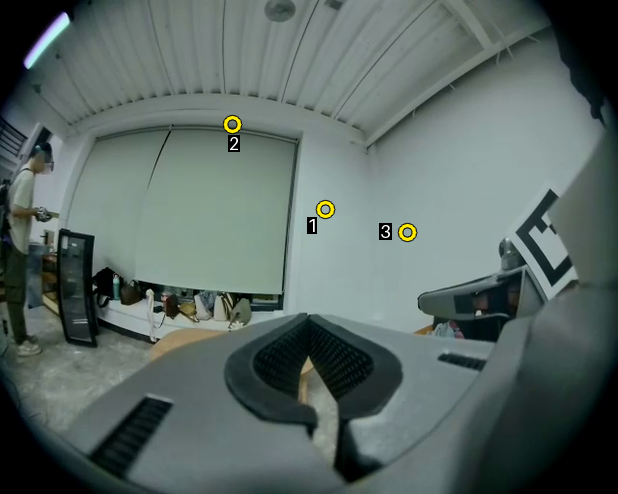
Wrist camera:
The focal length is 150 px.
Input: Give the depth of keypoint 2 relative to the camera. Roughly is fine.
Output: 1.5 m
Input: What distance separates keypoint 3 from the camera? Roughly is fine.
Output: 1.5 m
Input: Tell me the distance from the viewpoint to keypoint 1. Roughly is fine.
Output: 1.7 m
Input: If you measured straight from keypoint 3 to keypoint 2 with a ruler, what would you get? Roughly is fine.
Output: 2.6 m
